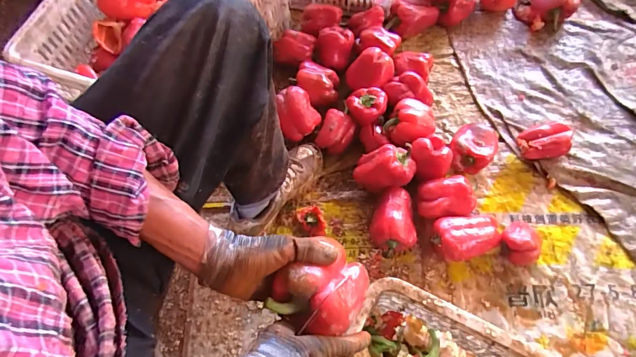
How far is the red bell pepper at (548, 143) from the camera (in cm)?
85.1
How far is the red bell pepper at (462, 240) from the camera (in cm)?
77.5
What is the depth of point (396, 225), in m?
0.75
